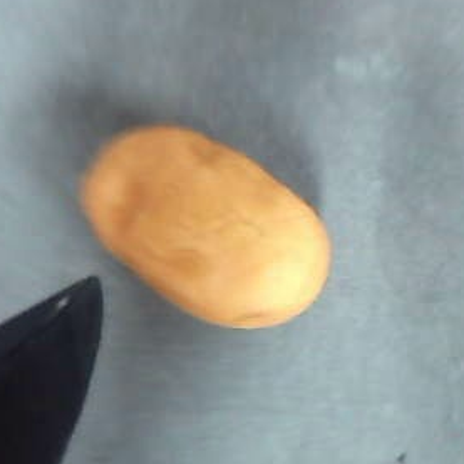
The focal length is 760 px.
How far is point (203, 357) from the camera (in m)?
0.307
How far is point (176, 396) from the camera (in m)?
0.301
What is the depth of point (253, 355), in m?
0.312
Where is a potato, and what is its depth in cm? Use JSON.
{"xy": [211, 226], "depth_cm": 26.4}
